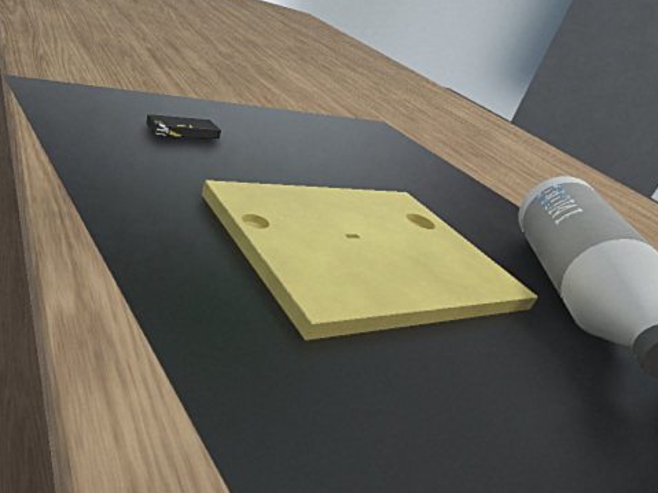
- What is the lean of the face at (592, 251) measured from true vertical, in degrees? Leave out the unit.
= 32
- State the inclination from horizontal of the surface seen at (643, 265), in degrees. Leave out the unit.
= 31
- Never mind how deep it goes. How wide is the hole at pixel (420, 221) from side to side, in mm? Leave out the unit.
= 25
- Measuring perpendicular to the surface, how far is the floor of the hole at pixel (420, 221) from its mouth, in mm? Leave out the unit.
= 7
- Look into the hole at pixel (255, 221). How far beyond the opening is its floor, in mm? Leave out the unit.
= 5
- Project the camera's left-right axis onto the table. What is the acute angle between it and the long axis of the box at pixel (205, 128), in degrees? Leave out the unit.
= 38
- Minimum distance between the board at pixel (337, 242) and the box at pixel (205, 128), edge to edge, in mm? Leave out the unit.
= 99
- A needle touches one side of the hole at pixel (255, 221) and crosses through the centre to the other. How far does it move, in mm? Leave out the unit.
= 18
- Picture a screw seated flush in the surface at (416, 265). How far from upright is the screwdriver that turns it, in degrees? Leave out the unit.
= 0
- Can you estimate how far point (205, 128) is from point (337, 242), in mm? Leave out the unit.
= 184
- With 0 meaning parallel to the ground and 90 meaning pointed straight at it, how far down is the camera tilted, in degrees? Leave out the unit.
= 26
